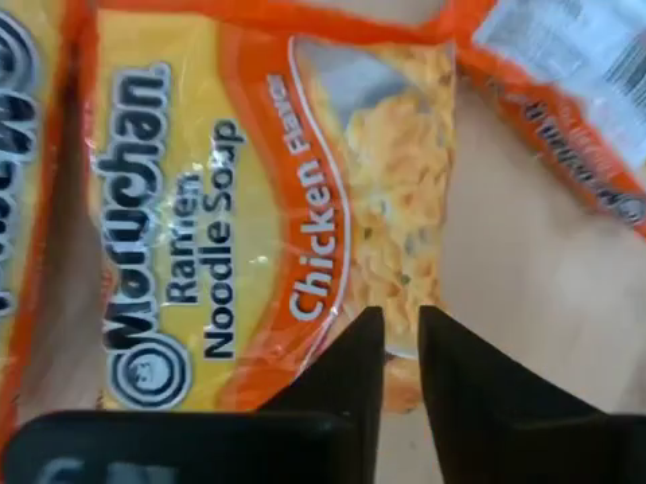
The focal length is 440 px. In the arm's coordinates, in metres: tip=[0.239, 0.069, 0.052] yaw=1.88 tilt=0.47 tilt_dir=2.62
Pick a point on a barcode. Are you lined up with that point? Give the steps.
Barcode: pixel (645, 73)
Where the gripper would land: (328, 291)
Error right in the picture ≈ 0.128 m
Error up in the picture ≈ 0.087 m
Picture right, in the arm's axes = (cos(yaw), sin(yaw)) = (cos(1.88), sin(1.88)) = (-0.304, 0.953)
Picture up, in the arm's axes = (-sin(yaw), cos(yaw)) = (-0.953, -0.304)
Move = error right × picture right + error up × picture up = 0.128 × (-0.304, 0.953) + 0.087 × (-0.953, -0.304) = (-0.122, 0.096) m
Goal = tip + move = (0.239, 0.069) + (-0.122, 0.096) = (0.117, 0.165) m
Distance to move = √((-0.122)² + 0.096²) = 0.155 m
Lined up (within 0.02 m)? 0.155 ≥ 0.02, so no
